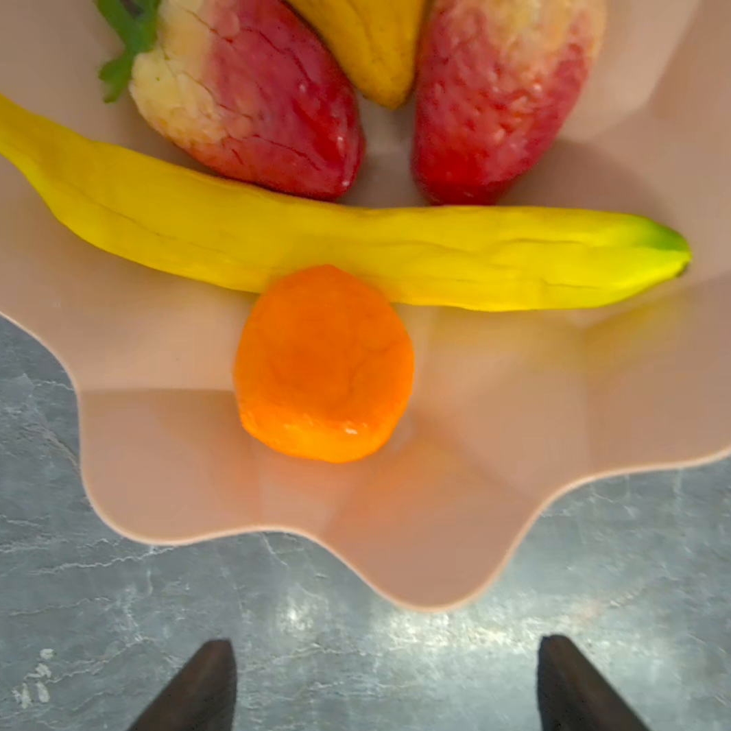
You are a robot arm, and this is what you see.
From the wrist cam's viewpoint, getting the tool on the long banana seen at (280, 235) means going up.
With the gripper as reference, the long banana seen at (280, 235) sits to the left.
In this camera frame, the fingers aim at the peach bowl seen at (600, 441) once they move up.
The depth at the peach bowl seen at (600, 441) is 0.145 m.
Along the gripper's pointing direction, the long banana seen at (280, 235) lies ahead of the fingertips by 0.101 m.
To line up with the peach bowl seen at (600, 441), the gripper must shift right.
